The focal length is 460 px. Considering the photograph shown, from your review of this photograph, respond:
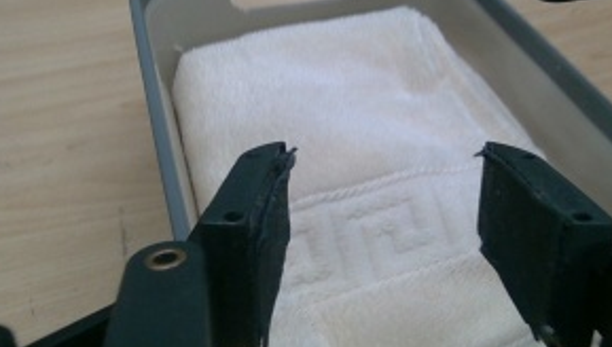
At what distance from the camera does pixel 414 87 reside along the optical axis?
25.4 centimetres

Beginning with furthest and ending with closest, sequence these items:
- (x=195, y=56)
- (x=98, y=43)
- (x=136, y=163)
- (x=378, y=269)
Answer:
(x=98, y=43), (x=136, y=163), (x=195, y=56), (x=378, y=269)

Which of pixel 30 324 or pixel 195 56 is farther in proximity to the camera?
pixel 195 56

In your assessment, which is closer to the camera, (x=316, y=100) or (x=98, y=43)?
(x=316, y=100)

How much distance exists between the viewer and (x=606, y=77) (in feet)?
1.149

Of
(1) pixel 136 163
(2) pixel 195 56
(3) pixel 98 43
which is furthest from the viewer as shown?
(3) pixel 98 43

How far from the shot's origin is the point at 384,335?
6.87 inches

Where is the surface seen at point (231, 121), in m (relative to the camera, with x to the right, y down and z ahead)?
(-0.035, -0.025, 0.221)

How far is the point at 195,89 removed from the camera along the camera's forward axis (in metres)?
0.238

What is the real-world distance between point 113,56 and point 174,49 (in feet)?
0.270

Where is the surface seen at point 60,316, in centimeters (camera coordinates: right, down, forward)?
(-11.5, 6.7, 22.6)

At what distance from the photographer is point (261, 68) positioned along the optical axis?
243mm

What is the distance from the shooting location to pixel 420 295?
0.182m

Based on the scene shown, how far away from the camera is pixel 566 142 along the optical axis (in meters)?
0.222

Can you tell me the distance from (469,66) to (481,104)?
32mm

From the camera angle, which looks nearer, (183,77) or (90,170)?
(183,77)

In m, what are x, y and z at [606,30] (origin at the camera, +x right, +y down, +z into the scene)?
(0.271, -0.129, 0.389)

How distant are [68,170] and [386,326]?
20.3 centimetres

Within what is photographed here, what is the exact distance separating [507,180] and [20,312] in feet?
0.756

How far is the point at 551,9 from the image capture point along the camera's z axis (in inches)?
15.90

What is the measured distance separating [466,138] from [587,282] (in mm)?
167

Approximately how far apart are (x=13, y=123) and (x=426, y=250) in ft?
0.853

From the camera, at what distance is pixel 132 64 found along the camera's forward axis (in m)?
0.330
